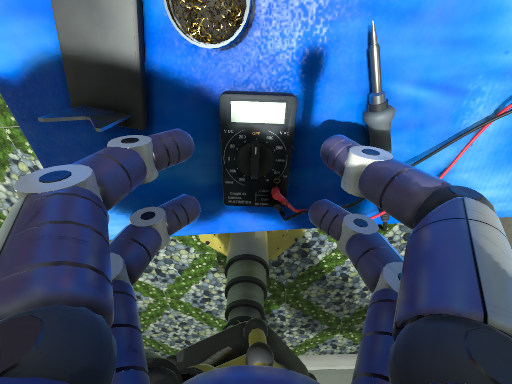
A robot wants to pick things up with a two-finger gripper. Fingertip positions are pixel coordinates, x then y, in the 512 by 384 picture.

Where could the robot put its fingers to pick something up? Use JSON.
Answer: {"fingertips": [[217, 156], [294, 158]]}

